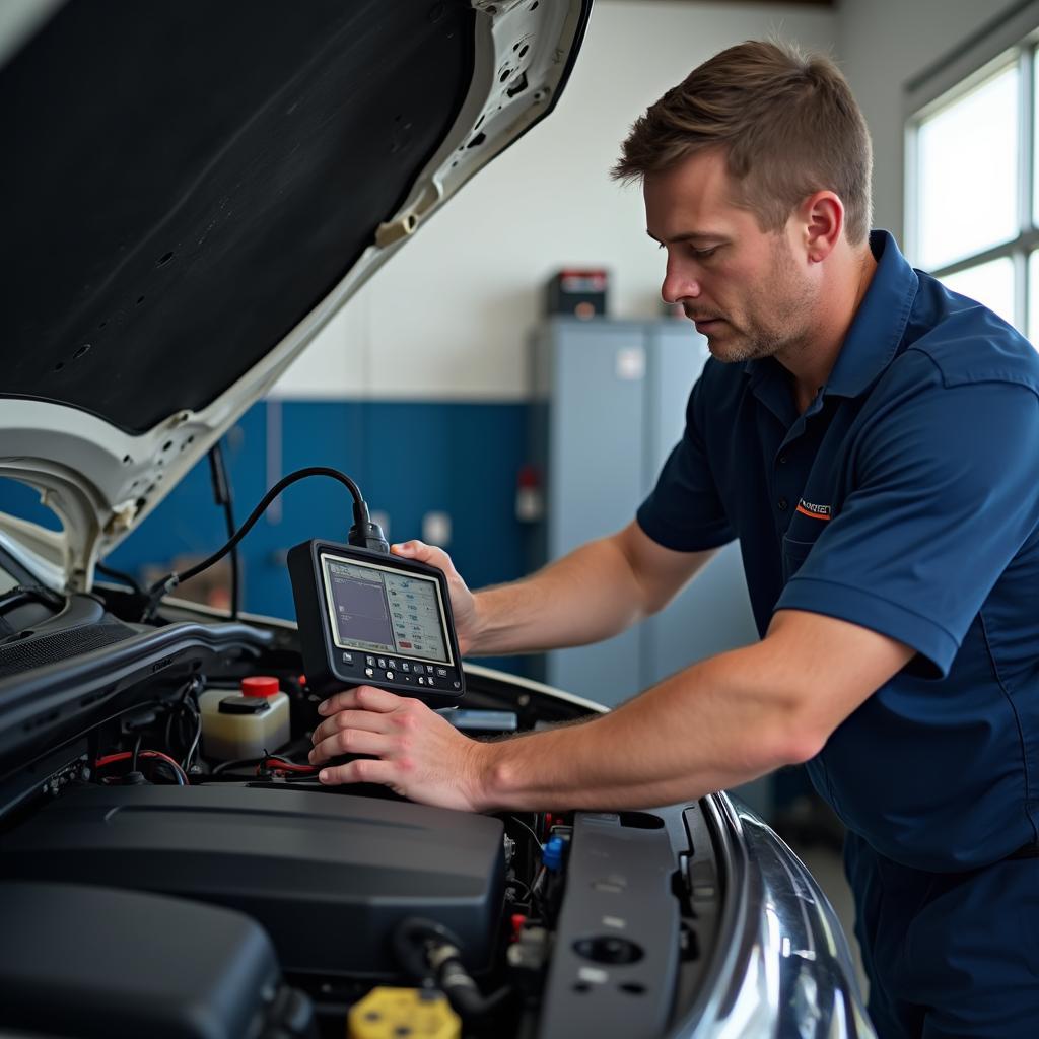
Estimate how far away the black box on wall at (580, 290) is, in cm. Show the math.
Edges: (543, 293), (609, 293)
True size: about 27.7 cm
Size in the image = 609 - 543 = 66 px
Focal length: about 1030 px
Distance = focal length * true size / size in the image = 1030 * 27.7 / 66 = 432.3 cm
